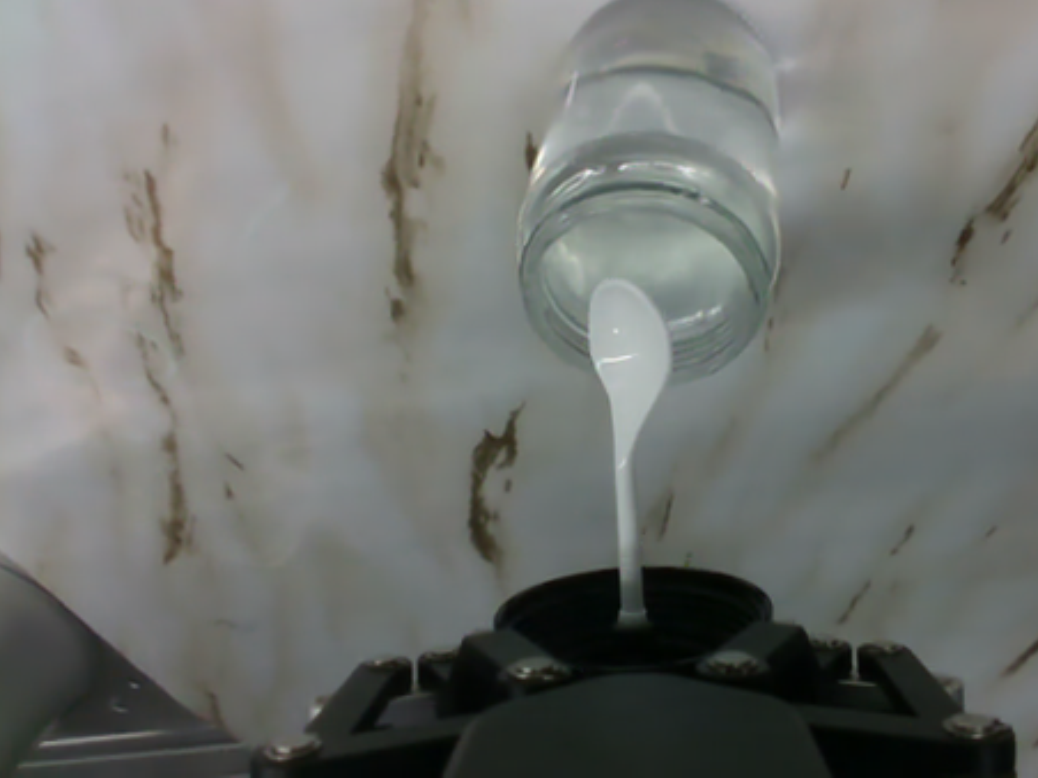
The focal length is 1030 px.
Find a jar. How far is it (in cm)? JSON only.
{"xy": [648, 212], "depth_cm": 22.9}
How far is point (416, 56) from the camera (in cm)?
31.6
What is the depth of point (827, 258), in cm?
35.6
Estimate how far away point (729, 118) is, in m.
0.257
